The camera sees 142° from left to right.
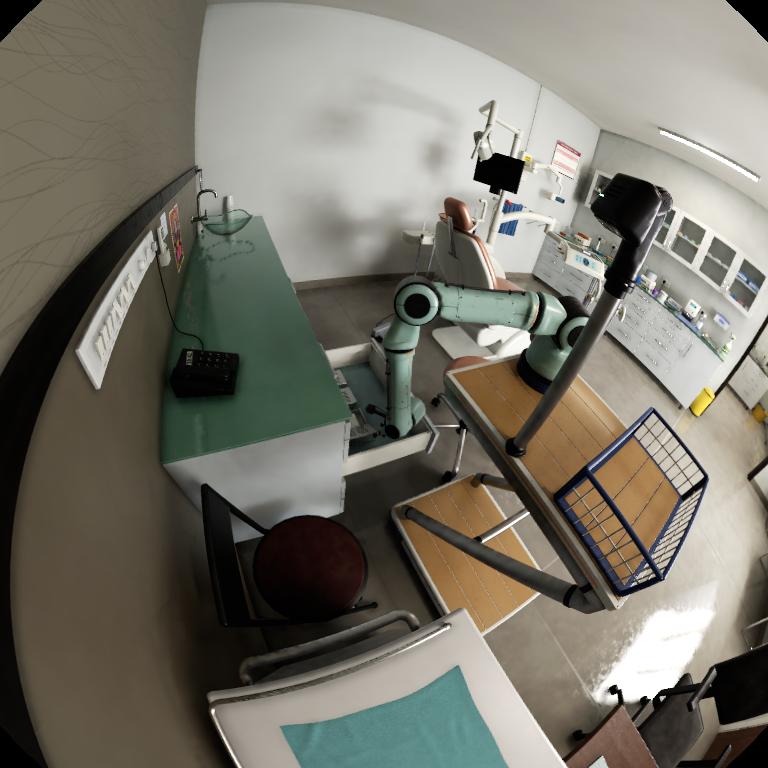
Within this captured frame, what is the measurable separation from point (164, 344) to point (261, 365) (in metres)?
0.384

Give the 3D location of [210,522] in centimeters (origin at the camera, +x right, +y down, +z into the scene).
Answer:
(-38.4, 30.7, 56.4)

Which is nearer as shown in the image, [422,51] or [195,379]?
[195,379]

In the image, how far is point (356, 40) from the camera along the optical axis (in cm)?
135.8

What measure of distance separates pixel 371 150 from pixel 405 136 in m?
0.363

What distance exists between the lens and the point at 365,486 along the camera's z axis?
61.05 inches

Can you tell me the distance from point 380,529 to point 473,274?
1.533 m

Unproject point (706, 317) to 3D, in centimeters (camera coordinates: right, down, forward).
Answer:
(397.8, -82.0, 226.0)

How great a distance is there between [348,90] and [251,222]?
139.3cm

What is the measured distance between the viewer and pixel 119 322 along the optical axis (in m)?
0.496

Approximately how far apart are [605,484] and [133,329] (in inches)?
47.67

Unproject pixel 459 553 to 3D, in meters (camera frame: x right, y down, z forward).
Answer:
(0.335, 0.753, 1.207)

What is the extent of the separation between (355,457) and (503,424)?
0.571 m

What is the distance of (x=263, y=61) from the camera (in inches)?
49.91

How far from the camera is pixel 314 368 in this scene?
0.967 metres

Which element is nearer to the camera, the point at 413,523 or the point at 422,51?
the point at 413,523

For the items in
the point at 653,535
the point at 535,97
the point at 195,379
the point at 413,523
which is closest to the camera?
the point at 653,535

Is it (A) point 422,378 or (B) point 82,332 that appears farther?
(A) point 422,378

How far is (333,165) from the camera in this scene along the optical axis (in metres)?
2.174

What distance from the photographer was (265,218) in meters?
2.267

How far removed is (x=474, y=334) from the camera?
2.206m

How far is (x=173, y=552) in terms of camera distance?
0.525m

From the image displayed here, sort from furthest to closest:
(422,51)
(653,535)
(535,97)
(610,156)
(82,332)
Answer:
(610,156), (535,97), (422,51), (653,535), (82,332)
